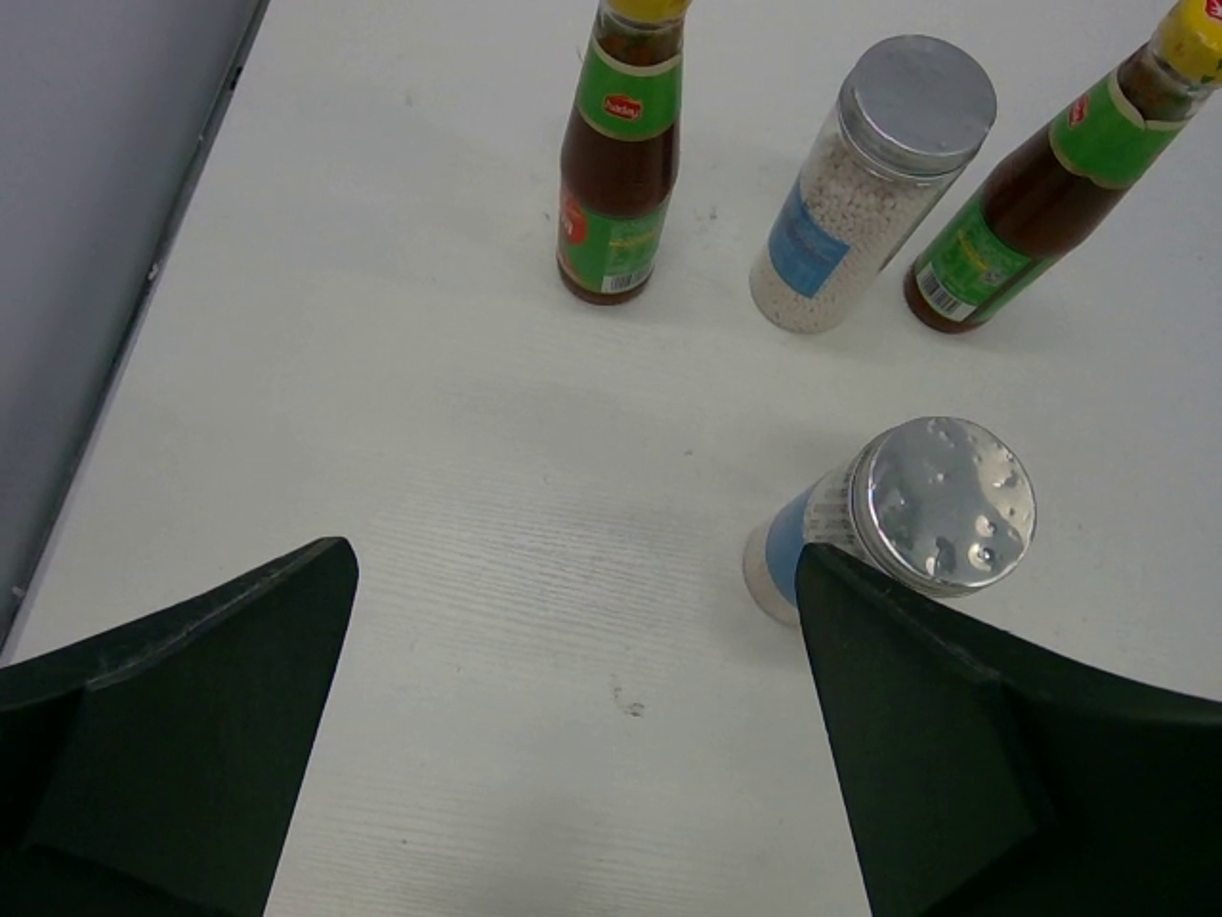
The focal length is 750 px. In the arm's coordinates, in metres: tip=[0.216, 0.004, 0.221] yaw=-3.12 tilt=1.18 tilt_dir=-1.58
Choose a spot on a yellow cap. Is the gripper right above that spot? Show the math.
Yellow cap: pixel (1177, 46)
Spot straight below the gripper: (555, 640)
Error right in the image ~ 0.202 m
Error up in the image ~ 0.184 m
Image right, in the arm's axes = (cos(yaw), sin(yaw)) = (cos(-3.12), sin(-3.12)) = (-1.000, -0.022)
Image up, in the arm's axes = (-sin(yaw), cos(yaw)) = (0.022, -1.000)
Move = error right * image right + error up * image up = 0.202 * (-1.000, -0.022) + 0.184 * (0.022, -1.000) = (-0.198, -0.188) m
Target = tip + move = (0.216, 0.004) + (-0.198, -0.188) = (0.018, -0.184) m
Distance to move = sqrt((-0.198)**2 + (-0.188)**2) = 0.273 m
Lined up (within 0.02 m)? 0.273 >= 0.02, so no
